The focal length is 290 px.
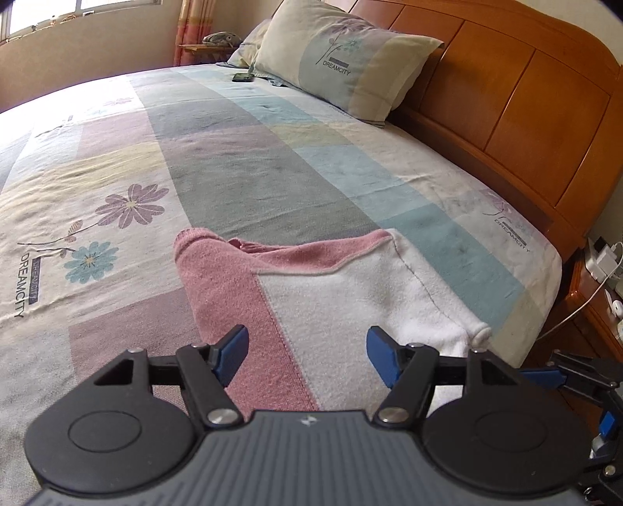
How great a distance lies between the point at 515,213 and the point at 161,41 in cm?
247.1

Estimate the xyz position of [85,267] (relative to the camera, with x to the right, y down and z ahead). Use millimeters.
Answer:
(-248, 7, 252)

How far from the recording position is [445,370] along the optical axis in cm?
8.7

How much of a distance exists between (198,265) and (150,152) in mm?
326

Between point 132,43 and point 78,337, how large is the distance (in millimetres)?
2366

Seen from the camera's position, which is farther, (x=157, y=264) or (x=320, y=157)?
(x=320, y=157)

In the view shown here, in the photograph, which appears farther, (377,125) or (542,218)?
(377,125)

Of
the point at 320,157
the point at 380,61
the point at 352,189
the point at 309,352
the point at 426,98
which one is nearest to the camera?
the point at 309,352

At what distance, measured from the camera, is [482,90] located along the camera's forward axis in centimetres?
60.3

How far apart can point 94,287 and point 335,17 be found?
1008 mm

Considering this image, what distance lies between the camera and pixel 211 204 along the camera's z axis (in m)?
0.37

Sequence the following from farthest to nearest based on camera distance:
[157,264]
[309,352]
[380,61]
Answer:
1. [380,61]
2. [157,264]
3. [309,352]

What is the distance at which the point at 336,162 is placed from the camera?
536 millimetres

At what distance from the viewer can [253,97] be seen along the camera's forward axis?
760mm

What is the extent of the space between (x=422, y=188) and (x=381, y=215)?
174mm

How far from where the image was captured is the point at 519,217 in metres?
0.59

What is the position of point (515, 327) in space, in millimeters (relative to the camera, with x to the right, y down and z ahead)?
(292, 94, 325)

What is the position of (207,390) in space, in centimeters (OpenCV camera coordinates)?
(-2.7, 3.4, 6.8)

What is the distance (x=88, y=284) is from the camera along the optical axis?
240 mm

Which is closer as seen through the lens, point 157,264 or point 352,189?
point 157,264

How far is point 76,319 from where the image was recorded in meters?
0.21

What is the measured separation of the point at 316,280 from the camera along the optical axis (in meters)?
0.26

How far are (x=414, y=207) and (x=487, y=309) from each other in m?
0.22
